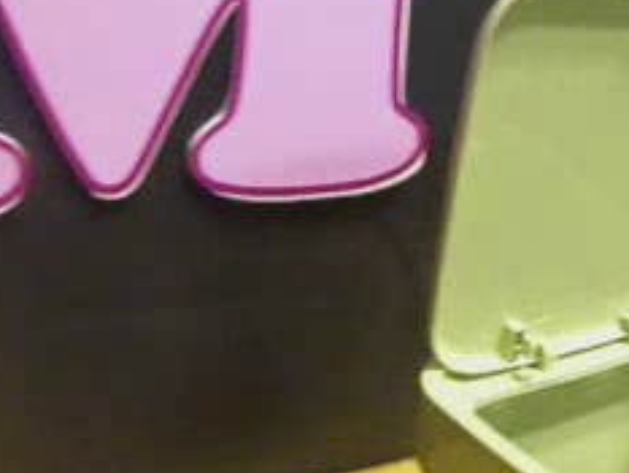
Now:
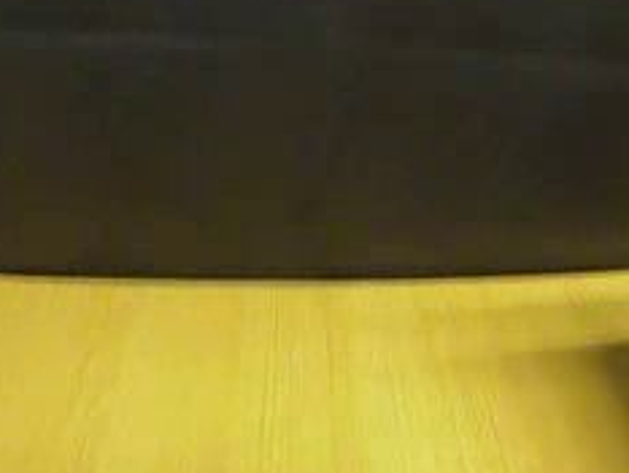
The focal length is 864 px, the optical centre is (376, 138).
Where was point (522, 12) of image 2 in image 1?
[107, 267]
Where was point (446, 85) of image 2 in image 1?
[37, 345]
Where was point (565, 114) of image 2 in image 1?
[178, 359]
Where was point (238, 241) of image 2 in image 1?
out of view
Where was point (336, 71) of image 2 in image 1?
out of view
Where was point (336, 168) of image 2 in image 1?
out of view
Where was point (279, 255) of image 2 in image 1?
out of view
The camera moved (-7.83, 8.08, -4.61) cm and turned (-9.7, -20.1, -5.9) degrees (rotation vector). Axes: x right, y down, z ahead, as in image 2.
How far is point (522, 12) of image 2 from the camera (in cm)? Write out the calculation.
Match in image 1: (107, 267)
Lens distortion: too large to triangulate
Depth by eye ≈ 54.4 cm
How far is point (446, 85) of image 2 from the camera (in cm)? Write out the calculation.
Match in image 1: (37, 345)
Lens distortion: too large to triangulate
Depth by eye ≈ 57.1 cm
